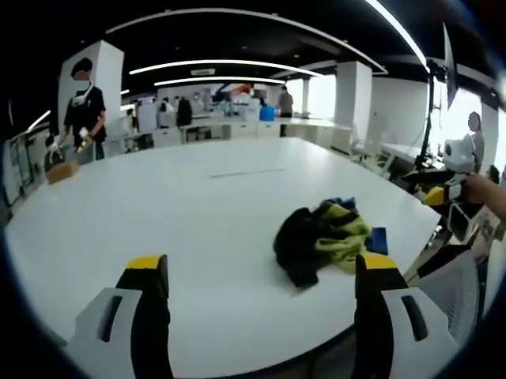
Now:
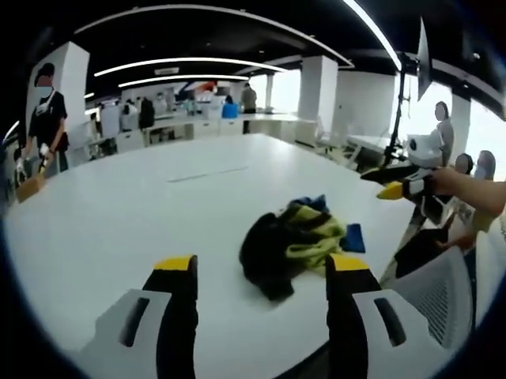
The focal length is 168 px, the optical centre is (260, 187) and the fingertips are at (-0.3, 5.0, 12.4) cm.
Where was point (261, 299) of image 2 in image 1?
[288, 286]
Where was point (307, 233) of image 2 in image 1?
[336, 229]
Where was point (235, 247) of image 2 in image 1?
[270, 236]
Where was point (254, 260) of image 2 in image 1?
[286, 249]
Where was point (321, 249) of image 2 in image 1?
[347, 245]
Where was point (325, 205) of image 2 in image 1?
[354, 206]
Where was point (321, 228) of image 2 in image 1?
[349, 226]
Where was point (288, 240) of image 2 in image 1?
[318, 234]
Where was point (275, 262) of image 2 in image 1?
[305, 253]
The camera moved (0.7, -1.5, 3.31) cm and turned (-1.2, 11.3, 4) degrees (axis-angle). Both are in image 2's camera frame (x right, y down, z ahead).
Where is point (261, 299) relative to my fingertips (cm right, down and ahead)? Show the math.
In image 1: (288, 286)
Lens distortion: too large to triangulate
Estimated depth ≈ 20.9 cm
Right of the camera ≈ 0.2 cm
Down from the camera ≈ 16.7 cm
Offset = (right, down, depth) − fingertips = (0.2, 16.7, 20.9) − (-0.3, 5.0, 12.4) = (0.5, 11.7, 8.5) cm
Would the fingertips close on that exact spot? no
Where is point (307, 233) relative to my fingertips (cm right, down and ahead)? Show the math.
In image 1: (336, 229)
Lens distortion: small
Corrected for the turn = (336, 229) rotated by (1.2, -11.3, -4) degrees = (301, 219)
Shift in y = 219 − 233 = -14 px
Pixels from centre = 219 − 187 = 32 px
Depth = (focal length × move down − pixels from centre × move ahead) / shift = (168 × (-1.5) − 32 × 3.31) / (-14) = (-252 − 105.92) / (-14) = -357.92 / (-14) = 25.6 cm
Right of the camera ≈ 7.6 cm
Down from the camera ≈ 7.5 cm
Offset = (right, down, depth) − fingertips = (7.6, 7.5, 25.6) − (-0.3, 5.0, 12.4) = (7.9, 2.5, 13.2) cm
Would the fingertips close on that exact spot? no
